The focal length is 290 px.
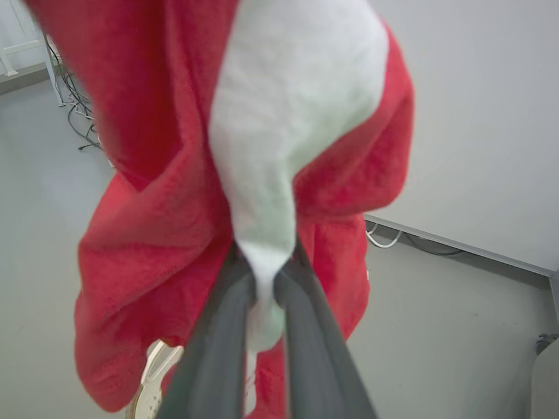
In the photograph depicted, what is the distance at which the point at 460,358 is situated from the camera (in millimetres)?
570

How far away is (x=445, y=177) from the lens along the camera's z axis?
2.025ft

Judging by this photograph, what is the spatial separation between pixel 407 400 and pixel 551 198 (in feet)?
1.524

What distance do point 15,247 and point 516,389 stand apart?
1279 millimetres

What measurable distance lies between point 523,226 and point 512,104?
0.264 metres

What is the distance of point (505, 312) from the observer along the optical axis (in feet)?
2.102

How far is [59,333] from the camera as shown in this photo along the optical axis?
2.030 feet

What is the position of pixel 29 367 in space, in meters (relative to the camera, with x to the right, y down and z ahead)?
(-0.522, 0.332, 0.561)

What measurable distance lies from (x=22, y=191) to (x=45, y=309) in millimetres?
604

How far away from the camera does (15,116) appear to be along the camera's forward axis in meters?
1.544

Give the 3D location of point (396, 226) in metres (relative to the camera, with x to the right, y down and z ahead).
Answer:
(0.298, 0.042, 0.751)

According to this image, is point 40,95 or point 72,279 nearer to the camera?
point 72,279

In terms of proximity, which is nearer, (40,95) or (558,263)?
(558,263)

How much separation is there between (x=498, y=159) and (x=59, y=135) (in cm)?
171.6

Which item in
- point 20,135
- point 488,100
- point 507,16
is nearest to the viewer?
point 507,16

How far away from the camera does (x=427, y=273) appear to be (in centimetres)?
72.5

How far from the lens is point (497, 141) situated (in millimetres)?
532

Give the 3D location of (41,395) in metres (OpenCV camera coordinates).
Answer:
(-0.464, 0.362, 0.521)

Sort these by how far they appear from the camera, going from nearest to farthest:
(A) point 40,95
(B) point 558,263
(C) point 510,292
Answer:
(B) point 558,263 → (C) point 510,292 → (A) point 40,95

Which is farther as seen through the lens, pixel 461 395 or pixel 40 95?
pixel 40 95

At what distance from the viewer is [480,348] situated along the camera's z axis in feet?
1.916

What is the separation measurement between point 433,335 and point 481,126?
0.427m

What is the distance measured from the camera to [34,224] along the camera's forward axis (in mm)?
881
